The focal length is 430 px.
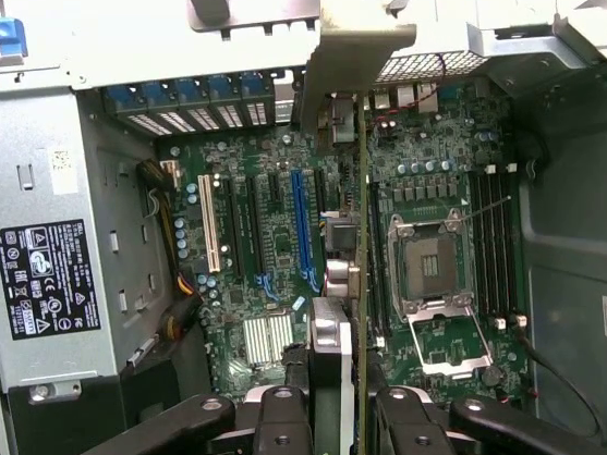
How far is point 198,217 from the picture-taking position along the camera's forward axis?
1.261ft

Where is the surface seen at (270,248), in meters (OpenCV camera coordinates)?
(-0.030, 0.020, 0.395)

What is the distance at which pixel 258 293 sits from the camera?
0.396 m

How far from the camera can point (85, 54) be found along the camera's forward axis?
23.4cm

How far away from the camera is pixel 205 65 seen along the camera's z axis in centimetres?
23.6

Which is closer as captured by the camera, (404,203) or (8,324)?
(8,324)

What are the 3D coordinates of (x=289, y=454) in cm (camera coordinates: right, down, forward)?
(-0.3, 4.4, 8.2)

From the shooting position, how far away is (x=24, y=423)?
24.6 centimetres

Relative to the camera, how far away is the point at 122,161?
0.299m

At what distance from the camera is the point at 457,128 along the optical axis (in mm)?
398

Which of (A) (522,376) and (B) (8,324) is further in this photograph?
(A) (522,376)

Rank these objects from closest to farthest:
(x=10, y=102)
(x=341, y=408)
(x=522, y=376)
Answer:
(x=341, y=408) < (x=10, y=102) < (x=522, y=376)

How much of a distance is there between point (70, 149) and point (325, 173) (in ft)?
0.706

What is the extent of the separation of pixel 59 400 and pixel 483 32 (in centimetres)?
33.4

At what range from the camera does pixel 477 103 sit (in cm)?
39.7

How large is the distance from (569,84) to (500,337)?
23.7 centimetres

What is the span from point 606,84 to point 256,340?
0.332 meters

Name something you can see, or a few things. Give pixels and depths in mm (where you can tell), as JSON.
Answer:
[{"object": "green motherboard", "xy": [264, 281], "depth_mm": 386}, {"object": "gpu", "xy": [360, 292]}]
